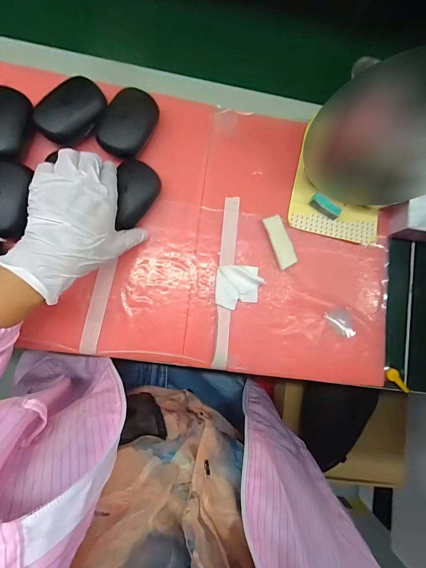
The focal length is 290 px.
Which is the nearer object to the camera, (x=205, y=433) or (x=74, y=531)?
(x=74, y=531)

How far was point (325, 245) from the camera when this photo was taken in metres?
0.386

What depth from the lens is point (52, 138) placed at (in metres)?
0.336

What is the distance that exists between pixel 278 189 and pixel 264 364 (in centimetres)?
23.1

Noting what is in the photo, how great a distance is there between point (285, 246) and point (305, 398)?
0.343 m

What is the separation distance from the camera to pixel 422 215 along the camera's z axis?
1.261 ft

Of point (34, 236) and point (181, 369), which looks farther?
point (181, 369)

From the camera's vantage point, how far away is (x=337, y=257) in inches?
15.24

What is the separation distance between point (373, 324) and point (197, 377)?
0.879ft

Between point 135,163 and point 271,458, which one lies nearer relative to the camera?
point 271,458

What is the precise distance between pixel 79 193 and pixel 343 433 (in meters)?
0.560

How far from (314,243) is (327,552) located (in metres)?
0.310

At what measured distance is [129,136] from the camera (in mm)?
339

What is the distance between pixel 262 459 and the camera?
10.62 inches

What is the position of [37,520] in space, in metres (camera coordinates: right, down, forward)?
(-0.075, 0.101, 0.123)

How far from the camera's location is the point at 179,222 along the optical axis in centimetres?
37.2

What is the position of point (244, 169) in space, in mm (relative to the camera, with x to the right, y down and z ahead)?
(43, -153, 386)

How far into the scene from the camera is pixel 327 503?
0.291m

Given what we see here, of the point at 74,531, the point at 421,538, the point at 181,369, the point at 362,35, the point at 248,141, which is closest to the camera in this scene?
the point at 74,531

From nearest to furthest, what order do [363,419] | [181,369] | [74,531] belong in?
[74,531]
[181,369]
[363,419]

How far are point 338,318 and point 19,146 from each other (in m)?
0.446

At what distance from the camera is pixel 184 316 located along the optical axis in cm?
36.1

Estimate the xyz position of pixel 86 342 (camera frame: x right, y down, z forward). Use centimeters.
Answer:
(-15.2, 7.0, 34.8)
